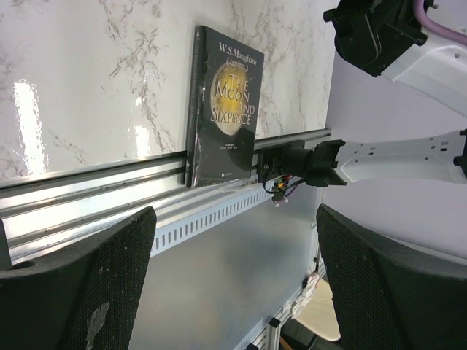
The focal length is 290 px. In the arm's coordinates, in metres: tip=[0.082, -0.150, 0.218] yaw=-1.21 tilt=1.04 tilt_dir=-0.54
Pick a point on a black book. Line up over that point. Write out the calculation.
Black book: at (228, 67)
Where the gripper would land: (57, 155)
Error right in the image ≈ 0.236 m
Error up in the image ≈ 0.086 m
Image right, in the arm's axes = (cos(yaw), sin(yaw)) = (cos(-1.21), sin(-1.21)) = (0.353, -0.936)
Image up, in the arm's axes = (-sin(yaw), cos(yaw)) = (0.936, 0.353)
Move = error right × image right + error up × image up = 0.236 × (0.353, -0.936) + 0.086 × (0.936, 0.353) = (0.164, -0.191) m
Goal = tip + move = (0.082, -0.150) + (0.164, -0.191) = (0.246, -0.341) m
Distance to move = √(0.164² + (-0.191)²) = 0.252 m
Lined up already (within 0.02 m)? 0.252 ≥ 0.02, so no
